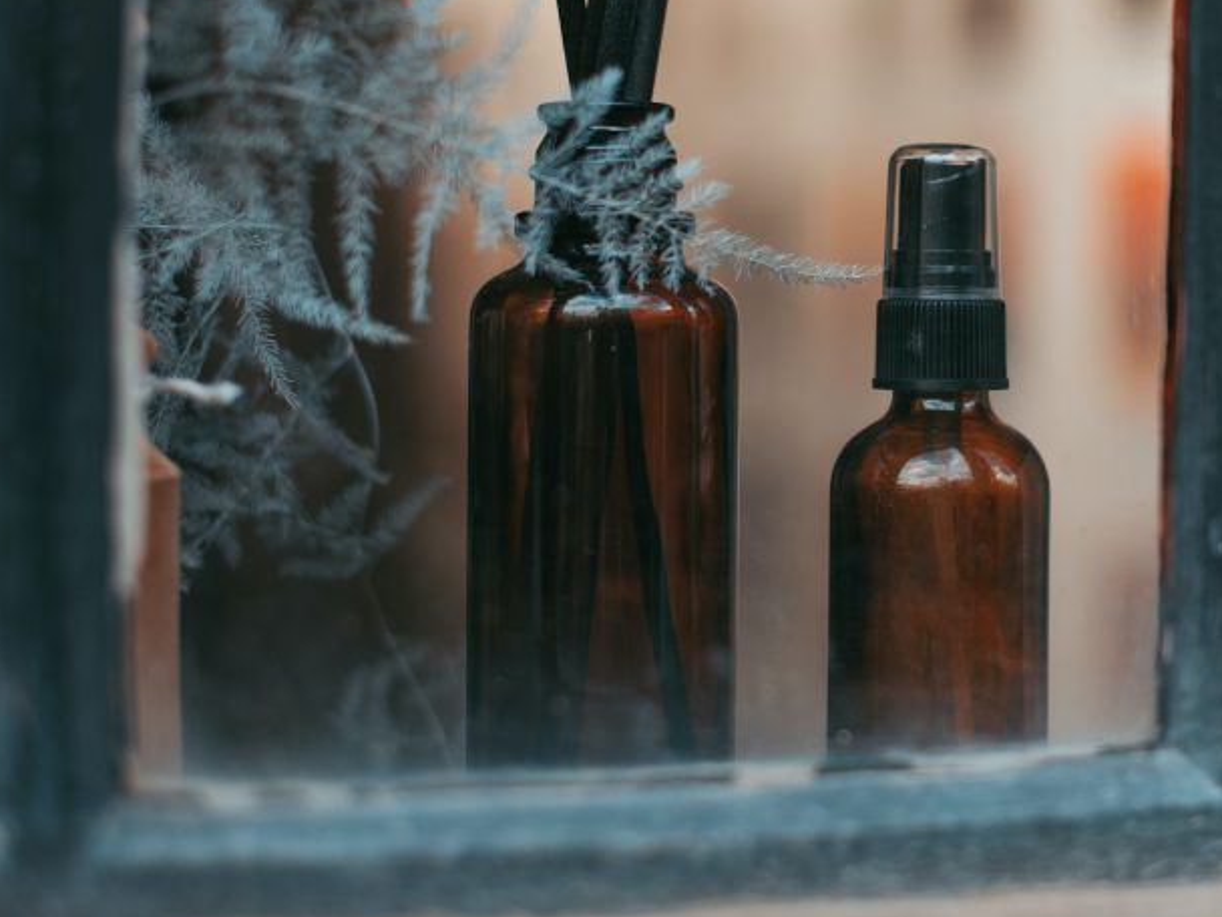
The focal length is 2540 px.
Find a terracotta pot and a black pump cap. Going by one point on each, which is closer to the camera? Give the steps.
Terracotta pot: at (157, 630), depth ~ 43.1 cm
Black pump cap: at (941, 274), depth ~ 49.8 cm
Comparison: 43.1 < 49.8
Closer: terracotta pot
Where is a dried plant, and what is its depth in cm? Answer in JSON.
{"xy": [284, 181], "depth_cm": 46.0}
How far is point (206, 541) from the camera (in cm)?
47.1
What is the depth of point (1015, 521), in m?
0.489
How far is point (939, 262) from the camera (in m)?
0.499
